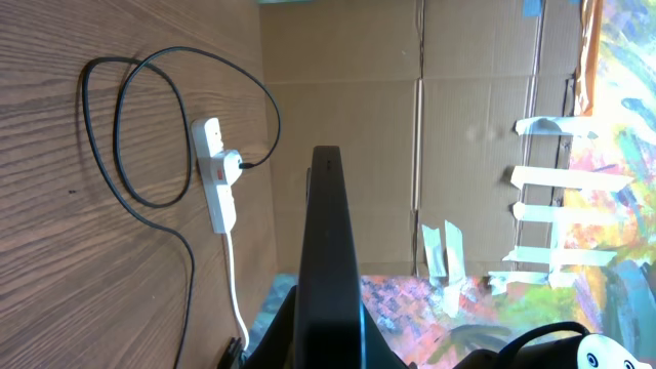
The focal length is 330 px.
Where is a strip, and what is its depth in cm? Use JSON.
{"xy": [551, 177], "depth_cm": 95.4}
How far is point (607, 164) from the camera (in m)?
0.93
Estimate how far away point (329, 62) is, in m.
0.91
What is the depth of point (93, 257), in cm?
32.9
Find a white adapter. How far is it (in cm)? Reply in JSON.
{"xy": [219, 160], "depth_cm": 53.4}
